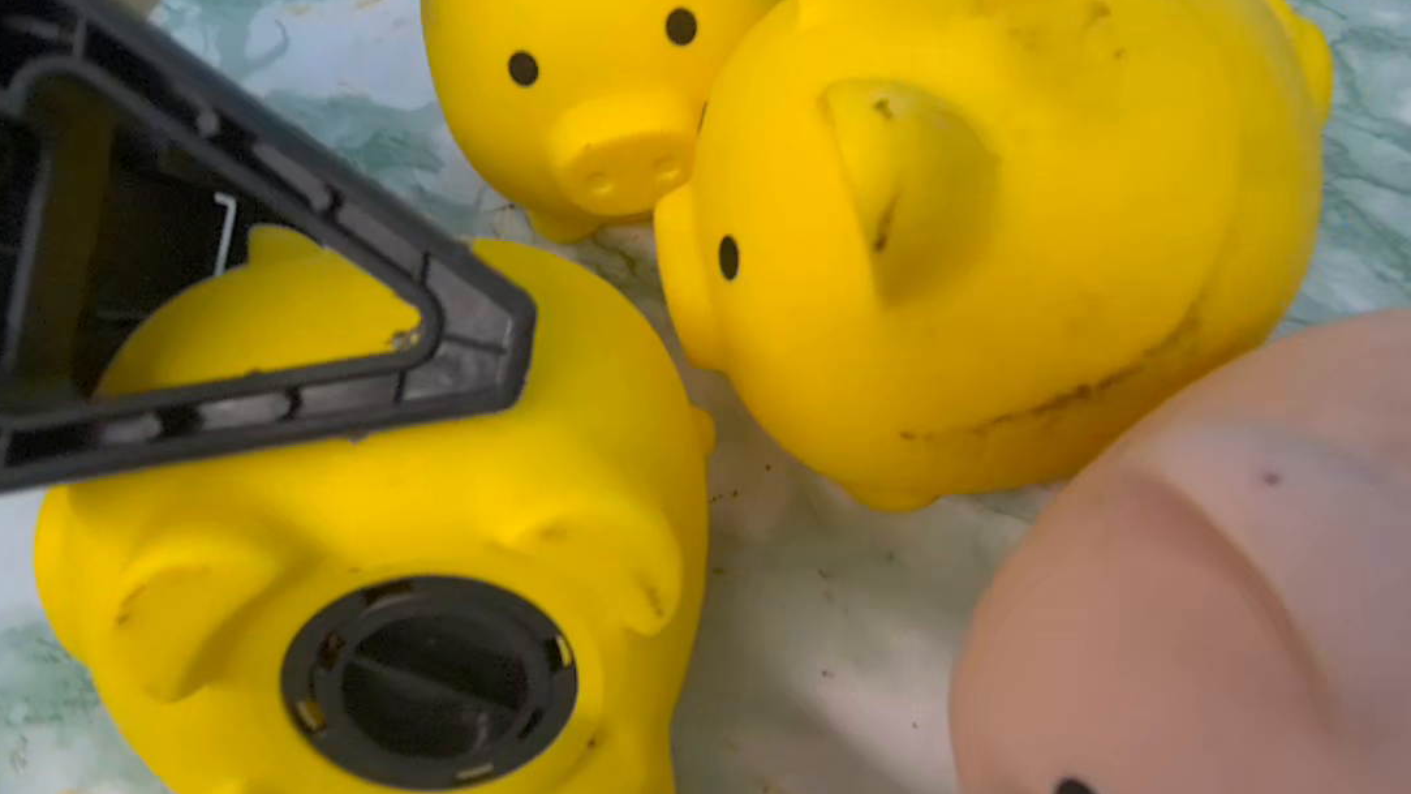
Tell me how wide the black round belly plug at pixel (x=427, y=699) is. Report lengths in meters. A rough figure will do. 0.04 m.
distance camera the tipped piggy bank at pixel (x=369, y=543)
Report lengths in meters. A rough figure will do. 0.12 m.
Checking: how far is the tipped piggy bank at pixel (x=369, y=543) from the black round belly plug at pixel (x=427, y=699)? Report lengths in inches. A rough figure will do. 1 in.
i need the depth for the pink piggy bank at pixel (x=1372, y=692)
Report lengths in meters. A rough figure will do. 0.08 m.
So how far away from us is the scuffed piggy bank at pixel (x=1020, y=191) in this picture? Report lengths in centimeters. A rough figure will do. 13 cm.
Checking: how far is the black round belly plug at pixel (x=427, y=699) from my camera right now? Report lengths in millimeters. 131 mm.
